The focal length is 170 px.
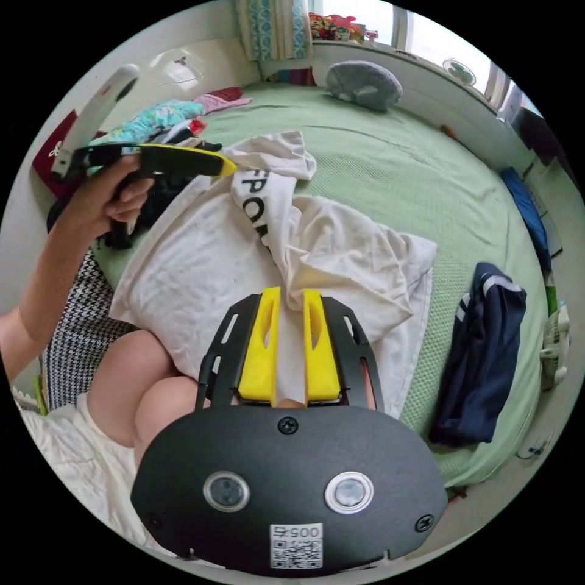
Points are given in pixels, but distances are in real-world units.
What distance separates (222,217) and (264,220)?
0.353ft

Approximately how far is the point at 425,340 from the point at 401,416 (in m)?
0.111

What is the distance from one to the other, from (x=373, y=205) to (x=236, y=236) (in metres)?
0.249

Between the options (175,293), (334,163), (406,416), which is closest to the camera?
(406,416)

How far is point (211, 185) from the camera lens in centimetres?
27.9

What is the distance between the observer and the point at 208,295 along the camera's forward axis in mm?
238

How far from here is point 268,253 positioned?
250mm

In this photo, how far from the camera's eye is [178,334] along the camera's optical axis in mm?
230

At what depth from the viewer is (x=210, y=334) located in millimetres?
223

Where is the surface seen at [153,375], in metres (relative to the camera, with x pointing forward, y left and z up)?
(0.210, 0.239, -0.134)

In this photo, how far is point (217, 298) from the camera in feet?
0.773

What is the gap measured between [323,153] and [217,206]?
0.267m

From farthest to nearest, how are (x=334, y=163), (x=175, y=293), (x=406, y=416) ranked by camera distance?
(x=334, y=163), (x=175, y=293), (x=406, y=416)

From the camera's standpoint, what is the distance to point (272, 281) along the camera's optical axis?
237 mm

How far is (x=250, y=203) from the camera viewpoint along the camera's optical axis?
23.2 cm

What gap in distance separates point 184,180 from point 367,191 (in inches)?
15.32

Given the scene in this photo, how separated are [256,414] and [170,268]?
31.5 cm

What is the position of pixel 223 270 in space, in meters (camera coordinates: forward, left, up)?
(0.247, 0.109, 0.039)

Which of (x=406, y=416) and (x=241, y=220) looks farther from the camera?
(x=241, y=220)

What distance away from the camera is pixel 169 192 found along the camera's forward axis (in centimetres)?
27.4

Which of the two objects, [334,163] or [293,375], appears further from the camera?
[334,163]

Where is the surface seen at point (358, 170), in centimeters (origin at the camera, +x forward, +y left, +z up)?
(29.1, -13.6, 26.7)

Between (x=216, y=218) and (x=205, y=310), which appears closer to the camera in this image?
(x=205, y=310)
